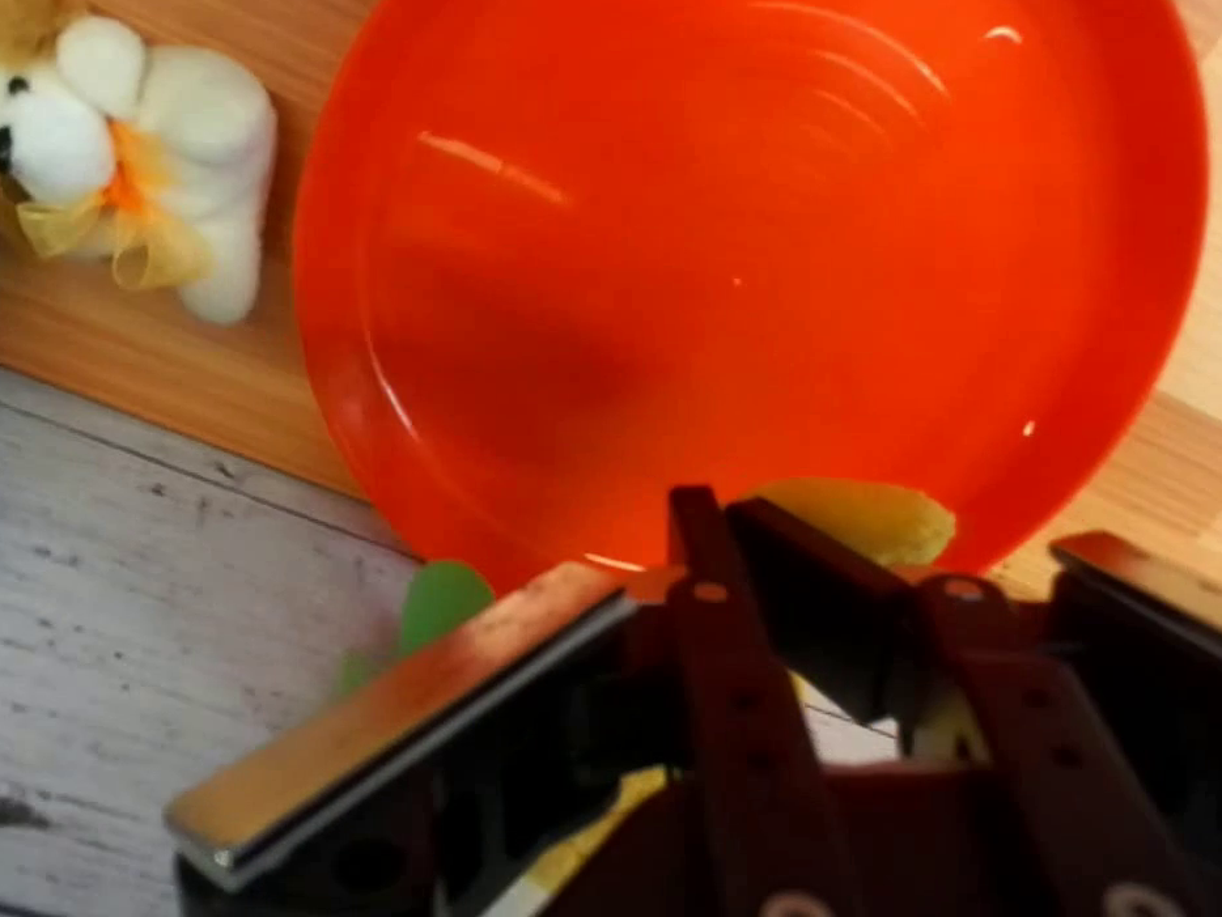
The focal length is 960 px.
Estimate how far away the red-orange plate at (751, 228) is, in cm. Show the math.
Actual size: about 18.4 cm
Edges: (297, 281), (1191, 281)
Size in pixels = 1191 - 297 = 894 px
Distance = focal length * actual size / size in pixels = 960 * 18.4 / 894 = 19.8 cm
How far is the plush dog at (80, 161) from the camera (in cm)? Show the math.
Actual size: about 4.3 cm
Edges: (44, 256), (132, 30)
Size in pixels = sqrt((132 - 44)^2 + (256 - 30)^2) = 243 px
Distance = focal length * actual size / size in pixels = 960 * 4.3 / 243 = 17.0 cm
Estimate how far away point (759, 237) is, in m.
0.211
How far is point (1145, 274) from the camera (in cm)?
20.4
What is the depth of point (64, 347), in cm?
21.9
